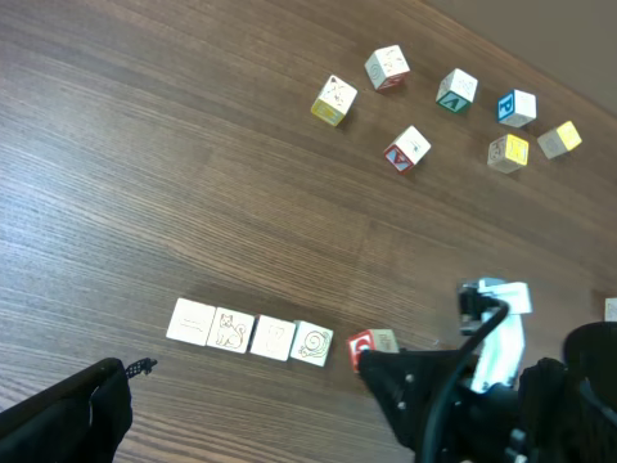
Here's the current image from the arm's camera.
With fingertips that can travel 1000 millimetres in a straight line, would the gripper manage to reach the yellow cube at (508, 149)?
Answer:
Yes
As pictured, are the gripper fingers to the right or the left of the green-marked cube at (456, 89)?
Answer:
left
